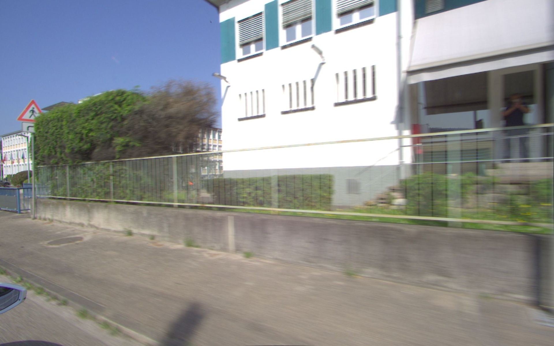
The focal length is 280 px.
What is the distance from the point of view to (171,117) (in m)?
6.09

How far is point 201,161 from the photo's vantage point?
6.83 meters

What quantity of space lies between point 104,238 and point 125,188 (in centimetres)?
124

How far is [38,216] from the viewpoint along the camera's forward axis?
1075 cm

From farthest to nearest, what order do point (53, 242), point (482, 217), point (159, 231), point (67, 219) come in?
point (67, 219), point (53, 242), point (159, 231), point (482, 217)

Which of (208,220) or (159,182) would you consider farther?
(159,182)

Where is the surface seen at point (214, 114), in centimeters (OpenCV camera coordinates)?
(-141, -139, 639)

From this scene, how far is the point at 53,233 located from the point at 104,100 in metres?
3.56

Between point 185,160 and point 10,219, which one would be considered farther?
point 10,219

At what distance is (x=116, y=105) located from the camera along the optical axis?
22.6 ft

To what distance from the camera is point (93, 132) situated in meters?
7.43

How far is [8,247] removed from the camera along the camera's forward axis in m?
6.03

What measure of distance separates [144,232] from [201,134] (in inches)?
97.7

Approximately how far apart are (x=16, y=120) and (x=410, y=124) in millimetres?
12032

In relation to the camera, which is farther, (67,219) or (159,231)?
(67,219)

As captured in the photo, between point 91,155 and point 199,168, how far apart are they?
4.24 meters

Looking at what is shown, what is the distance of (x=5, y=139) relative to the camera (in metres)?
71.2

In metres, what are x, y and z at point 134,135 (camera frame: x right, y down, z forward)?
(-3.40, -0.99, 6.77)

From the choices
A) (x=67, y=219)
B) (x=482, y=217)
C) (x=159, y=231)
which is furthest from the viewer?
(x=67, y=219)

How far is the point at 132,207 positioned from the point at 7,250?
2.43 m

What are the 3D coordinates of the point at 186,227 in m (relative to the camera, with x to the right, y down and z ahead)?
(-1.79, 0.92, 5.58)

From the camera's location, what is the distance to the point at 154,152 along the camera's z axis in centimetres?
653

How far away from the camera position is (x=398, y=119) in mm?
8087
